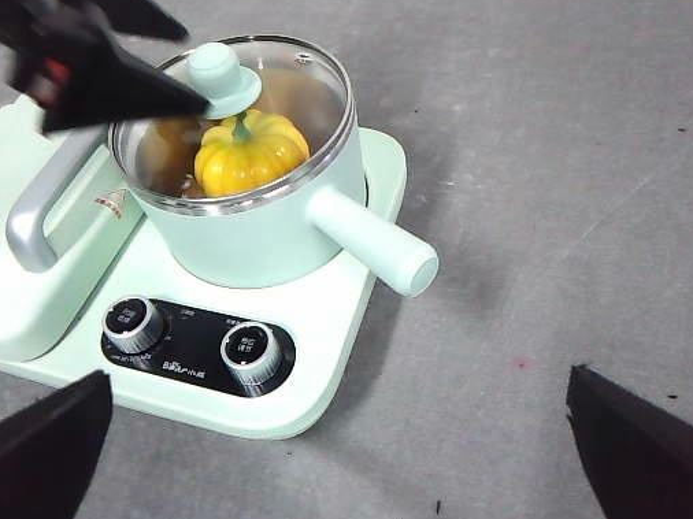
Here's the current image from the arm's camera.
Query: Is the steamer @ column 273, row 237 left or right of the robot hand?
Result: Easy: left.
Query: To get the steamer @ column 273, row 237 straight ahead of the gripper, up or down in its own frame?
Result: It's down in the gripper's frame.
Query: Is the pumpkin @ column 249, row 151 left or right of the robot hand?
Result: Easy: left.
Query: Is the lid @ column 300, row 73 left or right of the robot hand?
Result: Easy: left.
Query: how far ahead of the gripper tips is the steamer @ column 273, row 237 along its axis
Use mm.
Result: About 250 millimetres.
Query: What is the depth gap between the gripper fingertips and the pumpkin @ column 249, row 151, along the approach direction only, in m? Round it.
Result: Looks like 0.31 metres.
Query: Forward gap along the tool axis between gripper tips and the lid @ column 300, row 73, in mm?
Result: Something like 334 millimetres.
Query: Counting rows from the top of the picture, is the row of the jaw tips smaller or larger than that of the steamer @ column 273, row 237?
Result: The row number is larger for the jaw tips.
